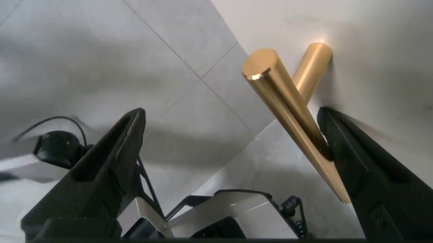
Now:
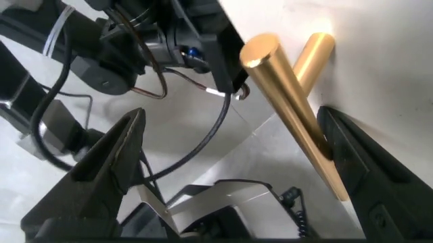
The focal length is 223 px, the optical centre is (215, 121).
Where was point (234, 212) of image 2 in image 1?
[234, 222]
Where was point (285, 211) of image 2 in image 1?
[285, 221]
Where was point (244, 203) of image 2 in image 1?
[244, 214]
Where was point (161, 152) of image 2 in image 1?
[160, 163]
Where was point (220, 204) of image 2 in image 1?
[220, 215]
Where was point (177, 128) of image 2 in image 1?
[179, 138]
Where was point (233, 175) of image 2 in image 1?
[234, 184]
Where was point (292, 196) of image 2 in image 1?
[292, 206]
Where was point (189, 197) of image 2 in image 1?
[190, 208]
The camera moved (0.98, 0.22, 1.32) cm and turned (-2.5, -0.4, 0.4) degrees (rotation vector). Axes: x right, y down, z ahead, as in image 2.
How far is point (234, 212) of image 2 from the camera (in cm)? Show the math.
In image 1: (234, 222)
Lens distortion: small
Corrected for the turn = (234, 222) rotated by (2.5, 0.4, -0.4) degrees = (236, 210)
Parallax in x = 236 - 234 = 2 px, too small to triangulate
Estimated depth ≈ 76.2 cm
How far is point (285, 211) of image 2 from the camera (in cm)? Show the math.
In image 1: (285, 221)
Lens distortion: small
Corrected for the turn = (285, 221) rotated by (2.5, 0.4, -0.4) degrees = (286, 209)
Parallax in y = 209 - 211 = -2 px, too small to triangulate
Estimated depth ≈ 68.9 cm
